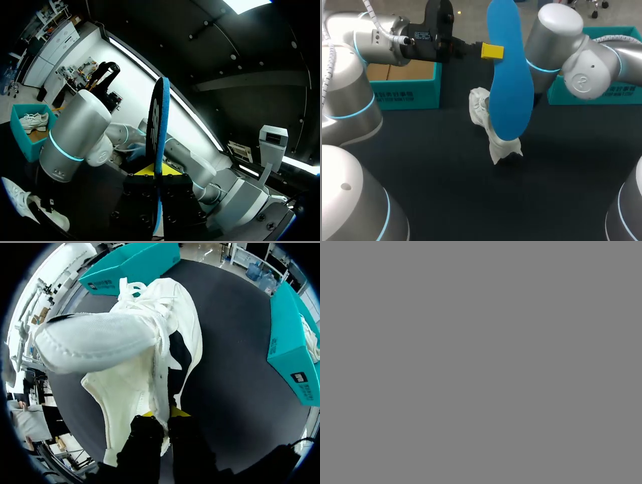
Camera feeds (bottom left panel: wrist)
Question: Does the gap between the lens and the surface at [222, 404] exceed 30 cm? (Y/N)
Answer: N

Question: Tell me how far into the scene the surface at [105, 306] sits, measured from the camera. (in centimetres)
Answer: 31 cm

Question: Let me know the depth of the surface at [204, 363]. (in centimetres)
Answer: 21 cm

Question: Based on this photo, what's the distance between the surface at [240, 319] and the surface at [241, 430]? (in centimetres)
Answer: 28 cm

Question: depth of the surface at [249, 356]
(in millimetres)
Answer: 195 mm

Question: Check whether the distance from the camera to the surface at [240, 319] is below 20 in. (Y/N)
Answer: Y

